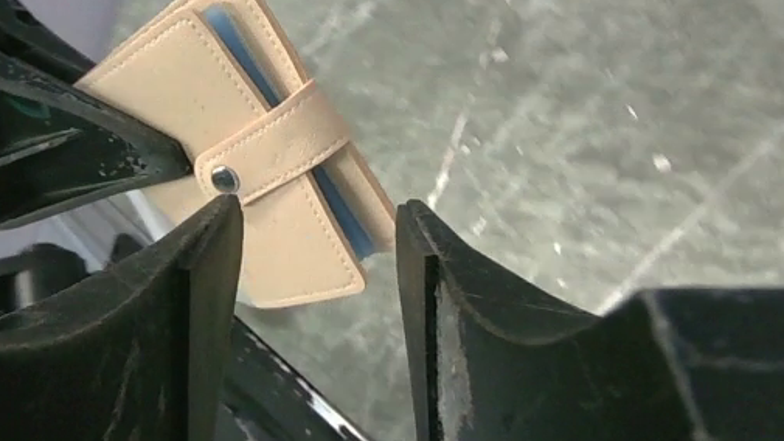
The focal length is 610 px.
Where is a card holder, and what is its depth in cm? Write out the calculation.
Pixel: (211, 73)
Endpoints: (152, 21), (339, 296)
Size in pixels = √((339 − 152)² + (296 − 21)²) = 333 px
Physical size ≈ 10.4 cm
Depth = focal length × physical size ÷ size in pixels = 610 × 10.4 ÷ 333 = 19.1 cm
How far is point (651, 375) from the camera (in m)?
0.04
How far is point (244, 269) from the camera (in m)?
0.21
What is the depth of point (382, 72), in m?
0.43
